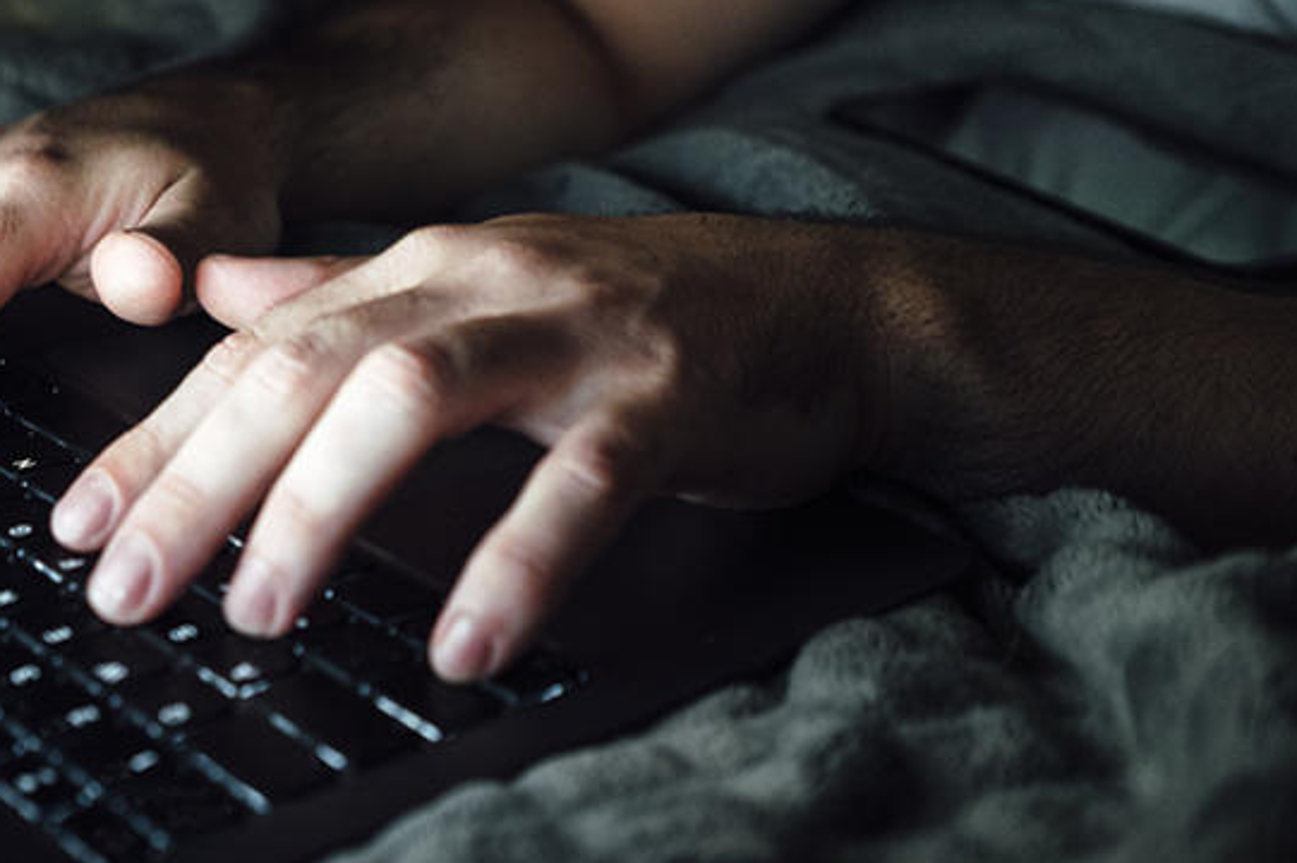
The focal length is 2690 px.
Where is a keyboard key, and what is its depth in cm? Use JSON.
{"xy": [339, 717], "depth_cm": 66.7}
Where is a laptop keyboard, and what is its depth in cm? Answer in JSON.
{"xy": [32, 648], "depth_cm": 68.9}
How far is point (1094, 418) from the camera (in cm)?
79.4
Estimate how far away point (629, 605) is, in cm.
70.9
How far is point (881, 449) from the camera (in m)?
0.793
